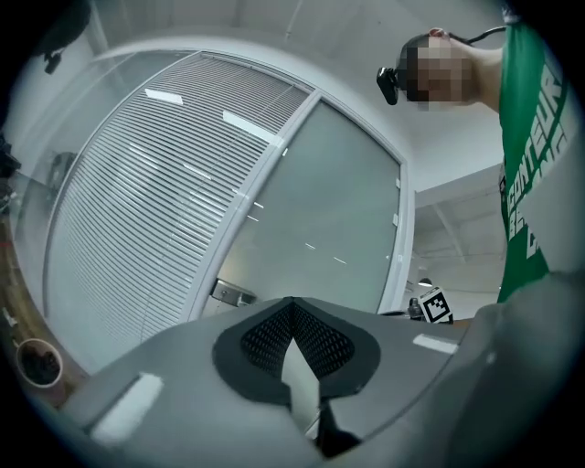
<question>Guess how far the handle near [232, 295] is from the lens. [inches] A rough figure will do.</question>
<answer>about 19 in</answer>
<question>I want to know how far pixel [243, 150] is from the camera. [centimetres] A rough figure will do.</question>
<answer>about 54 cm</answer>
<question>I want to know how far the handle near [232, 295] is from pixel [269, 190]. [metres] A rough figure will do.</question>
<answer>about 0.46 m</answer>
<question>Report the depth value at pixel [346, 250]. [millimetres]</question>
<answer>about 670 mm</answer>
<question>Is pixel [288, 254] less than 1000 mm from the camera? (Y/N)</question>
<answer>Y</answer>
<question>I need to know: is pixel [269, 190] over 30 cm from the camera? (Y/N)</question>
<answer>Y</answer>
